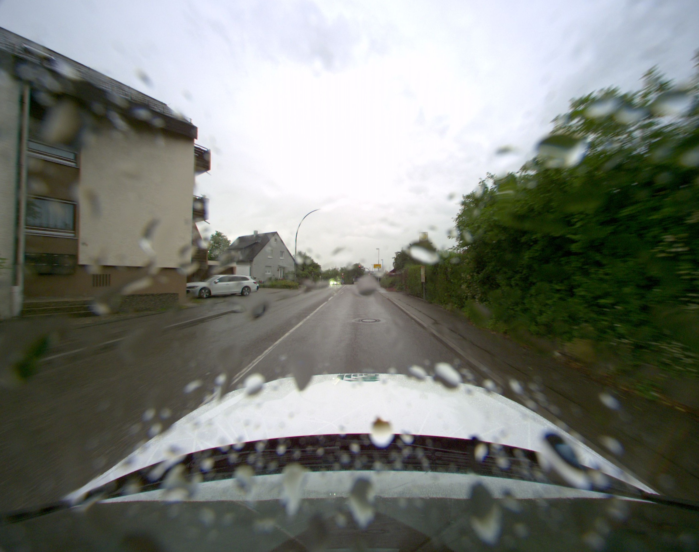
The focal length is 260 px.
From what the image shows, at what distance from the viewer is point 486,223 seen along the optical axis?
5.14 metres

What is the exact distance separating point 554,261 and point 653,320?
1.87m

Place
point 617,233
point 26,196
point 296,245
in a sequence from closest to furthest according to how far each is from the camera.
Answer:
point 617,233 → point 26,196 → point 296,245

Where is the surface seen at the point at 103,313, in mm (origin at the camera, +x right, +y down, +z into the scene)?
(-8891, 1381, 9284)

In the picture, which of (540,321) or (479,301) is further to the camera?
(479,301)

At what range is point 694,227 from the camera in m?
2.72

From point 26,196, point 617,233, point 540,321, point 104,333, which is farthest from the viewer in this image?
point 26,196

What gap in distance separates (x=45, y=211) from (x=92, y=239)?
1587 millimetres

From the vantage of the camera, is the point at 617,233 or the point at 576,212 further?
the point at 576,212

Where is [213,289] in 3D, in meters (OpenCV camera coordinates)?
(-8.92, 0.91, 16.54)

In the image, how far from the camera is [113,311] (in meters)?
9.49

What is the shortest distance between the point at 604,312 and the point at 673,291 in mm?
868

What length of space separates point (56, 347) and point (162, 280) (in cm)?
744

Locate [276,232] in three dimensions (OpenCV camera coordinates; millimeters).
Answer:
(-12835, -6792, 42945)

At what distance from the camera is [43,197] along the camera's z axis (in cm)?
942

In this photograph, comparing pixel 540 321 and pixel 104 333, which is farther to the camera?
pixel 104 333

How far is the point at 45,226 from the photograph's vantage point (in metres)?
9.64

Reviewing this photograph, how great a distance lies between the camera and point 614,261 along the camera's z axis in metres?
3.62

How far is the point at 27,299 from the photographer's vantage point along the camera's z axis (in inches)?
321

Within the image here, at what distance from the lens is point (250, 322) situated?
356 inches

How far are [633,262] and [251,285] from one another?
1892 centimetres

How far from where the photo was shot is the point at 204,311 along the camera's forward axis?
36.4ft

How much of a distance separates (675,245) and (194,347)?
7894 mm
